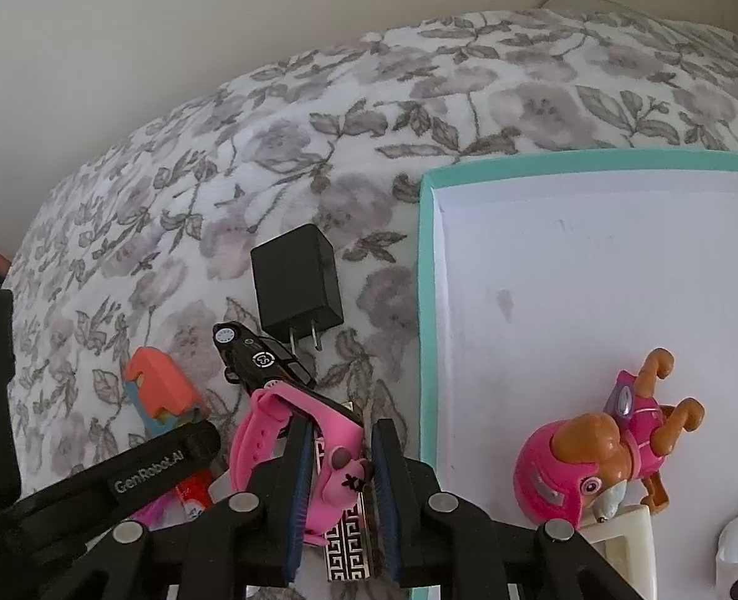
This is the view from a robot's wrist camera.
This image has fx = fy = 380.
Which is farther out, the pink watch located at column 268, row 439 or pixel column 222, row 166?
pixel column 222, row 166
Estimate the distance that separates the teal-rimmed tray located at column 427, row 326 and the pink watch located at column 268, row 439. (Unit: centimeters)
7.8 centimeters
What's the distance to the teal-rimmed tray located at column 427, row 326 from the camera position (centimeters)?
15.5 centimeters
